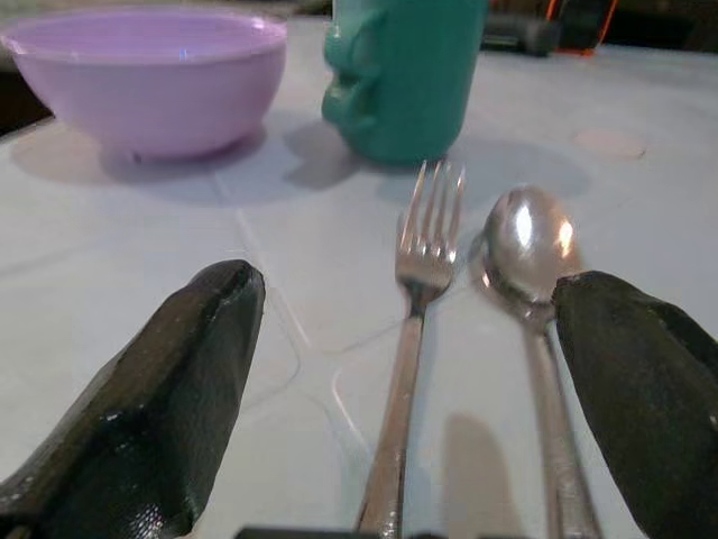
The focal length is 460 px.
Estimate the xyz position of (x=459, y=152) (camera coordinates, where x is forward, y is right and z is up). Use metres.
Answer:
(0.295, 0.066, 0.073)

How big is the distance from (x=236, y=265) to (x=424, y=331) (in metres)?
0.091

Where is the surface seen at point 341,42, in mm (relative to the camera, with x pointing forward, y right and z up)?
(203, -8, 100)

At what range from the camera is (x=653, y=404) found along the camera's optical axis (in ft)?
0.223

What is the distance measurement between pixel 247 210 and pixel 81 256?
75mm

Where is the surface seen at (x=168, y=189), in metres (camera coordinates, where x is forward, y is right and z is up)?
(0.239, -0.100, 0.040)

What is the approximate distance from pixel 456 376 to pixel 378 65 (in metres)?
0.151

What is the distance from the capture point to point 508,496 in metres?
0.120

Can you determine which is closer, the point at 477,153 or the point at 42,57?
the point at 42,57

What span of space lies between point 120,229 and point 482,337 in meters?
0.166

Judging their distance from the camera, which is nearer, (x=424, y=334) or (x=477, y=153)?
(x=424, y=334)

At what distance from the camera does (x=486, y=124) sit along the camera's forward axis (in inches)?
13.43

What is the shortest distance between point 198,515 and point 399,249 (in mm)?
143

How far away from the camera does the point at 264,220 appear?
219mm

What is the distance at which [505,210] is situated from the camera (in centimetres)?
19.2

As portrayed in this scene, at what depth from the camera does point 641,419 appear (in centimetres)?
7.1

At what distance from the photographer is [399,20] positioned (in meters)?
0.209

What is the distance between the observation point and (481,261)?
0.202 m

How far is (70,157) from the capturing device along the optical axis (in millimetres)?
265

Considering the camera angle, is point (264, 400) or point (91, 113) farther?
point (91, 113)

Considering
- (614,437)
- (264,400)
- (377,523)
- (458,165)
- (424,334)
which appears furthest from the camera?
(458,165)

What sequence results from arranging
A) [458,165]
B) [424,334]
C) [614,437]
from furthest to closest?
[458,165] → [424,334] → [614,437]

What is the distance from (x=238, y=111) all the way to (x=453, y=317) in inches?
6.24
